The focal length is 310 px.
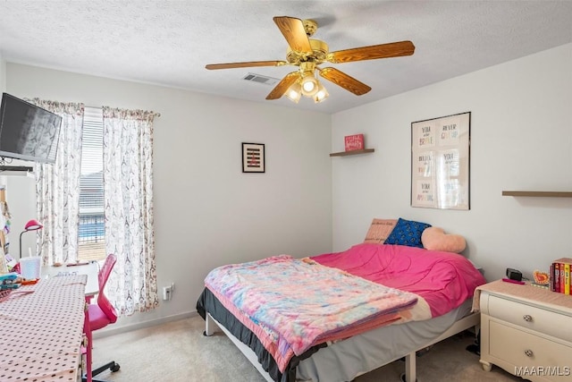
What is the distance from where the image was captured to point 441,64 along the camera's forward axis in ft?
9.42

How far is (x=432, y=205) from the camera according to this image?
344cm

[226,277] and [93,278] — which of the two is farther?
[226,277]

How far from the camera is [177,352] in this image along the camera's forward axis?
9.10 ft

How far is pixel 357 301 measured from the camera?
2.19 m

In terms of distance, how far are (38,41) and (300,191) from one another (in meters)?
3.16

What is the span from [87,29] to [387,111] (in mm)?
3184

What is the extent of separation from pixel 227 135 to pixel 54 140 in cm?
178

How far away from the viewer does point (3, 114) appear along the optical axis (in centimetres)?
179

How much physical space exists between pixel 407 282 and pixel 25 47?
12.1ft

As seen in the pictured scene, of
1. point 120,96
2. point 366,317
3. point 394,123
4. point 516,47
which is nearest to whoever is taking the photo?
point 366,317

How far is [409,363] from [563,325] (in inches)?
40.1

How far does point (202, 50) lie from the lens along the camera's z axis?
252cm

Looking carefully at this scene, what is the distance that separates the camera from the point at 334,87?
348cm

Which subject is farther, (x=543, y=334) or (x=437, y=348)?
(x=437, y=348)

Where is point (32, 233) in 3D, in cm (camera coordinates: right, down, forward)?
(-229, 39, 281)

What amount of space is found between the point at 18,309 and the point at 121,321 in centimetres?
199

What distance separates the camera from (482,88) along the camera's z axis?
2994 mm

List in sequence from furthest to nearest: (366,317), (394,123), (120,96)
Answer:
(394,123) → (120,96) → (366,317)

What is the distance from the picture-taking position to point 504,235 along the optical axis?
286 cm

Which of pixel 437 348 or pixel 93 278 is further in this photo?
pixel 437 348

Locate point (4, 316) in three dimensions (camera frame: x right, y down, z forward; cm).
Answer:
(-122, 54, 135)

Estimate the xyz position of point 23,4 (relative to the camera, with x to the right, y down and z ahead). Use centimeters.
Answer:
(-157, -112, 187)
